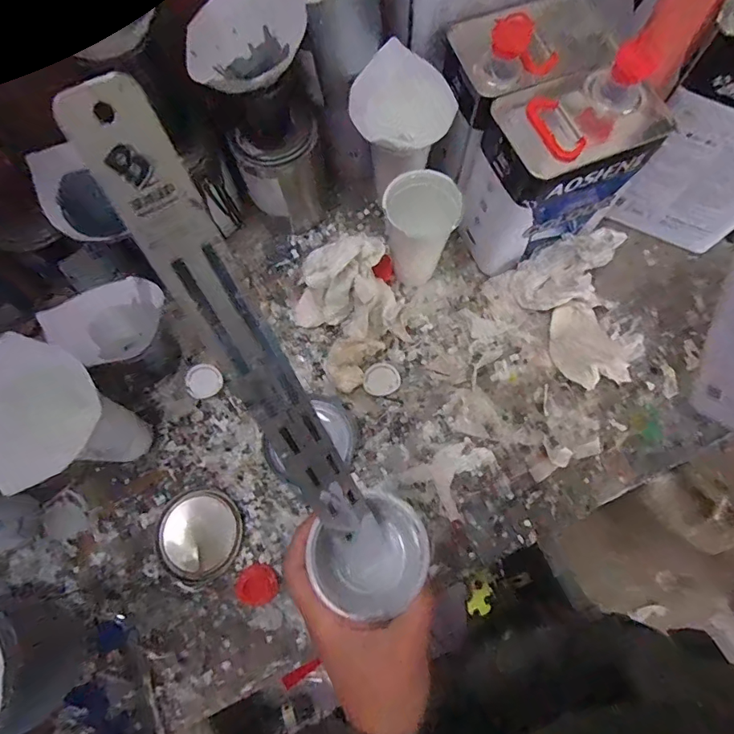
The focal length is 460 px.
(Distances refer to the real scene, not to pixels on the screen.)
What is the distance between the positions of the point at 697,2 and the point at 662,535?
4.067ft

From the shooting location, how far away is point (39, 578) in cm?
52.8

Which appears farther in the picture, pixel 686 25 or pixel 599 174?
pixel 686 25

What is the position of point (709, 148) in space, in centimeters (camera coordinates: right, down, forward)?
(36.8, -23.4, 49.8)

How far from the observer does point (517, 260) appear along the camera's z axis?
0.607 m

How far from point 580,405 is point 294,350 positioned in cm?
36.6

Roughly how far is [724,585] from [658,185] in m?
1.210

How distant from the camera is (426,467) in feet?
1.801

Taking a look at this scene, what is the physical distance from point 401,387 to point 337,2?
0.420 metres

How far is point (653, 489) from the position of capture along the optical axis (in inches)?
41.80

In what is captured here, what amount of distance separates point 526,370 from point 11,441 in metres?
0.553

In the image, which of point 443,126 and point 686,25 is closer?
point 443,126

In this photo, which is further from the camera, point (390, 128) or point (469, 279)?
point (469, 279)

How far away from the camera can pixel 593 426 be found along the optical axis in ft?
1.854

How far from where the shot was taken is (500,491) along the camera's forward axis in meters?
0.546

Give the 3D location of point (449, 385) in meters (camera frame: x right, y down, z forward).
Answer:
(0.103, 0.023, 0.579)

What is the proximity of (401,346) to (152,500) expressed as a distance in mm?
355

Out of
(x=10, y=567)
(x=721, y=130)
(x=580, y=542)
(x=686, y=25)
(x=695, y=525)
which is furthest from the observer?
(x=580, y=542)

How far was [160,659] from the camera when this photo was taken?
0.509m

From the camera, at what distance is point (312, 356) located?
59.4 cm

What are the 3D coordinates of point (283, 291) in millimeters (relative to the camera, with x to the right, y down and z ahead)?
(-113, -103, 626)

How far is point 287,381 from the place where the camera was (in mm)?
249

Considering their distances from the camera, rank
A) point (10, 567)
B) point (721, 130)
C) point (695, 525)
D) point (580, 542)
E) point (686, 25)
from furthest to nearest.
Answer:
point (580, 542)
point (695, 525)
point (686, 25)
point (10, 567)
point (721, 130)
